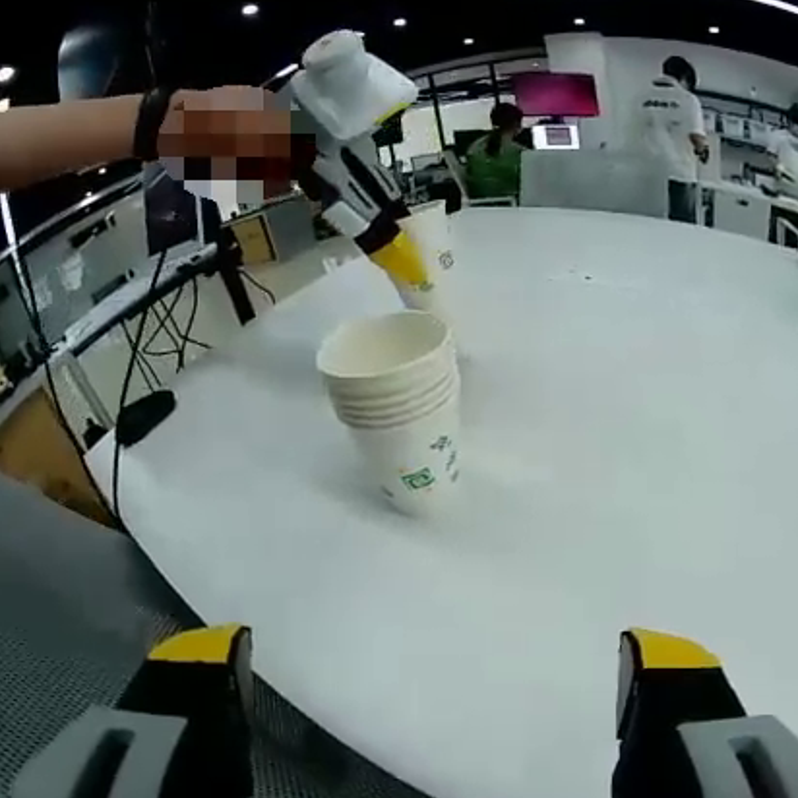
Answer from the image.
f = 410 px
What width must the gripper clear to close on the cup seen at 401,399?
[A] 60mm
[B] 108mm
A
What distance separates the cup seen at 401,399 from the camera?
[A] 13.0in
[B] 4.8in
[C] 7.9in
C
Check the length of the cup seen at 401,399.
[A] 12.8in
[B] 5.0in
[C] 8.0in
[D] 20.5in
B
